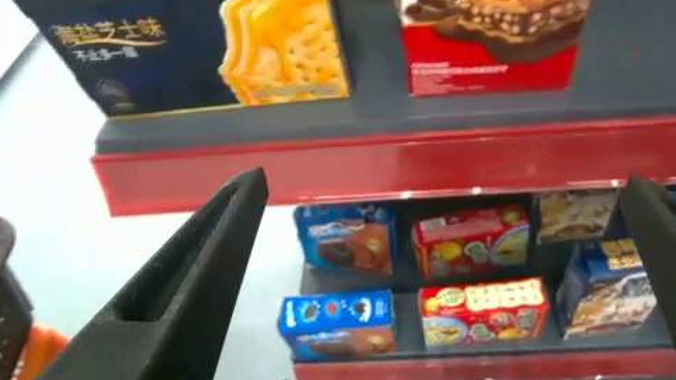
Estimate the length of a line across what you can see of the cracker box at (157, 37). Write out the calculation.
Real size ≈ 15.9 cm
Opposite edges: (46, 37), (337, 37)
Size in pixels = 337 − 46 = 291 px
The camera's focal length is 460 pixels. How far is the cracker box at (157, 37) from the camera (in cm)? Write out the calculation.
Depth = focal length × real size / size in pixels = 460 × 15.9 / 291 = 25.1 cm
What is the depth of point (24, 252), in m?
1.367
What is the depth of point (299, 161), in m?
0.277
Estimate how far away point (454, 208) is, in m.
0.643
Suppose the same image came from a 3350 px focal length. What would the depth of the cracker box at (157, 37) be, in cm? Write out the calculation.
Depth = focal length × real size / size in pixels = 3350 × 15.9 / 291 = 183.0 cm
